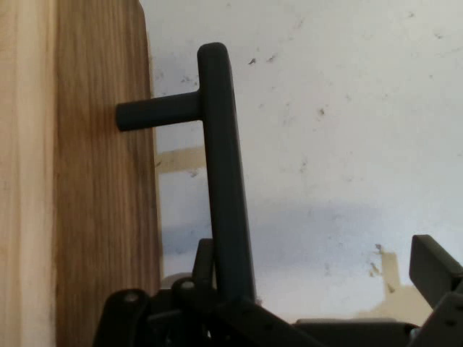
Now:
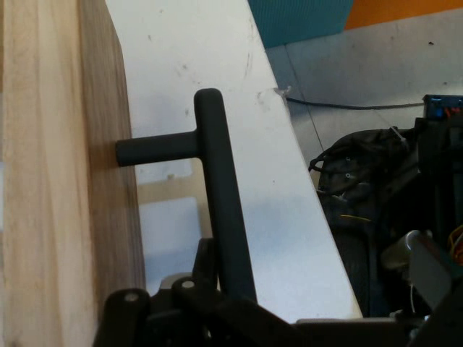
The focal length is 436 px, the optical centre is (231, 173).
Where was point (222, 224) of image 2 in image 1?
moved
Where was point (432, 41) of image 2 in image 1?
out of view
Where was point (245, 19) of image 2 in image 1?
out of view
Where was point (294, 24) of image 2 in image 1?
out of view
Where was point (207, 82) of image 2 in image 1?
out of view
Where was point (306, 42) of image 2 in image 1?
out of view
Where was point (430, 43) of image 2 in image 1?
out of view
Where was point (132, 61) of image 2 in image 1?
out of view
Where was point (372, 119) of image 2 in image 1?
out of view
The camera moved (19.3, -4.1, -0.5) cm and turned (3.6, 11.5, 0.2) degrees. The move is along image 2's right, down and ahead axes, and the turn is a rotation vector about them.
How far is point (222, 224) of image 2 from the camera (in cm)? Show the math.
In image 1: it moved, so can't triangulate
Depth by eye ≈ 17.9 cm
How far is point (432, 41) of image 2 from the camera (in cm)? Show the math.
In image 1: out of view, so can't triangulate
Depth by eye ≈ 97.9 cm
